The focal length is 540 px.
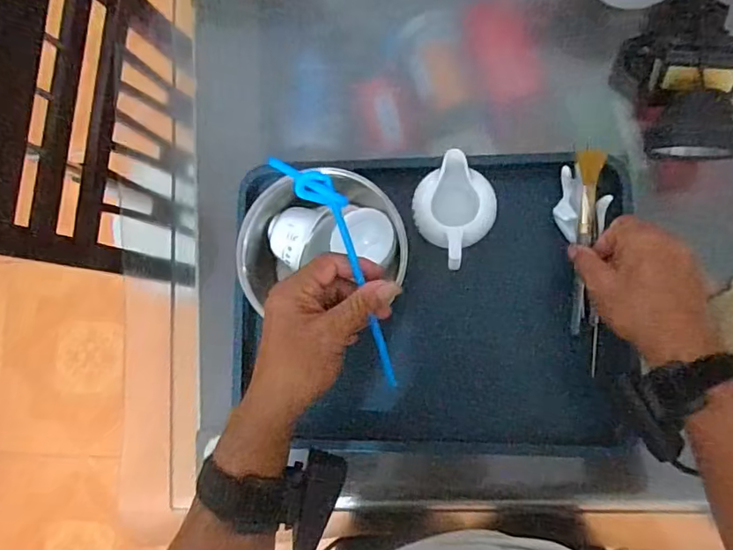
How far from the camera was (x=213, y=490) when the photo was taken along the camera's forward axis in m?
0.367

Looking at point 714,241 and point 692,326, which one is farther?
point 714,241

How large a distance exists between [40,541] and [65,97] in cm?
133.7

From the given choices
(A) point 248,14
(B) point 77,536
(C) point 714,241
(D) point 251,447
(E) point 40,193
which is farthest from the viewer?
(B) point 77,536

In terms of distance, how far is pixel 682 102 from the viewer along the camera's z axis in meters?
0.523

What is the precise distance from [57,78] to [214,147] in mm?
177

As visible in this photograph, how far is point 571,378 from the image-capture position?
57.8 cm

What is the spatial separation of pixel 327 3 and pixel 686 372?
55.8 centimetres

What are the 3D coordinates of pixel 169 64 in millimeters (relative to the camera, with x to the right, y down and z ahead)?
(-238, -254, 657)

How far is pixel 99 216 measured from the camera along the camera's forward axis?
1.995ft

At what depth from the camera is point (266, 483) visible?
0.375 m

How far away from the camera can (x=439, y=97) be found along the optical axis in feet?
2.308

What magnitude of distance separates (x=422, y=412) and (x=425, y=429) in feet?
0.063

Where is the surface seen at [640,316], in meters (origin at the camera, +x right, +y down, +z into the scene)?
(0.206, 0.032, 0.410)

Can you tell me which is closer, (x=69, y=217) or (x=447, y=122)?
(x=69, y=217)

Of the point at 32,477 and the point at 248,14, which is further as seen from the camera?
the point at 32,477

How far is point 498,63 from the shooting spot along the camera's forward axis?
683mm

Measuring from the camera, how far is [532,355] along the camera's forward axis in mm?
587

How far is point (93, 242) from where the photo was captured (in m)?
0.610

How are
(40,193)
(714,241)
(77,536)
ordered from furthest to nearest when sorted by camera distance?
1. (77,536)
2. (714,241)
3. (40,193)

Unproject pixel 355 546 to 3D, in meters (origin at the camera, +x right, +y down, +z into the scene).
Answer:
(-0.012, 0.307, 0.615)

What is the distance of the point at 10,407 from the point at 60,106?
1239mm

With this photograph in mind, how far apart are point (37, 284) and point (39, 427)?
0.386 m
